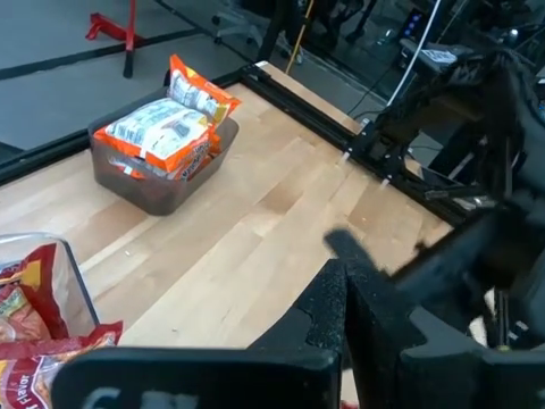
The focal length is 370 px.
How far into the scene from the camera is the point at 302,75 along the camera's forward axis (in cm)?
317.1

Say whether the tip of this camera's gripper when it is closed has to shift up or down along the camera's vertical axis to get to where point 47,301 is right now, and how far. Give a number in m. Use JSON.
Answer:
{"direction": "down", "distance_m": 0.071}

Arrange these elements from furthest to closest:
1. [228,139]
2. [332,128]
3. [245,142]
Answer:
1. [332,128]
2. [245,142]
3. [228,139]

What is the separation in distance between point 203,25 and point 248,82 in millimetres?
2604

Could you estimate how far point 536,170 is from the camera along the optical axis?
0.872ft

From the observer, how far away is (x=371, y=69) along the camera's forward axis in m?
3.63

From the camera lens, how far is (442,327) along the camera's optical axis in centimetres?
6.2

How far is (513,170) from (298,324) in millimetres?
279

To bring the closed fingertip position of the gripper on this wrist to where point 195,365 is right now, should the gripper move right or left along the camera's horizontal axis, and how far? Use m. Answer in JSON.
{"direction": "left", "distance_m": 0.028}

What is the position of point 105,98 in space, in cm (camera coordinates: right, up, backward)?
(-87.8, 56.1, -202.6)

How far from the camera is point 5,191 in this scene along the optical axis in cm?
47.0

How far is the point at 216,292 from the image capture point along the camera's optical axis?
478 mm

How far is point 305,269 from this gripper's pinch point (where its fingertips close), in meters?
0.46

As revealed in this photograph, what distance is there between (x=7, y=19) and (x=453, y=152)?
2432 millimetres

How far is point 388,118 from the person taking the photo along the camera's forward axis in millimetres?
744

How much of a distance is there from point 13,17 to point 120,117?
2298 mm

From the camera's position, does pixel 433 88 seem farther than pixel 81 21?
No

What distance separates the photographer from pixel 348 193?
2.418 feet

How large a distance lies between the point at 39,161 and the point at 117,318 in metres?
0.24

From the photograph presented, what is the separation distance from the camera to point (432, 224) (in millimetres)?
778

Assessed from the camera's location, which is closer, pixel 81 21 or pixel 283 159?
pixel 283 159

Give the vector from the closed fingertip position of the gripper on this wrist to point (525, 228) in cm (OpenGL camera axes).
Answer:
(16.2, 0.3, -13.9)

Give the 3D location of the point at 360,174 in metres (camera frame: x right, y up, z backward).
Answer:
(0.197, 0.067, -0.806)

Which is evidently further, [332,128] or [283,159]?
[332,128]

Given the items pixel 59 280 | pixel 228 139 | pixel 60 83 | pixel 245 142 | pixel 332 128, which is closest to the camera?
pixel 59 280

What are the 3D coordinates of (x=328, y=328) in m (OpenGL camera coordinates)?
(0.010, -0.022, -0.064)

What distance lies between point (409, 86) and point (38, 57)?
1.93 meters
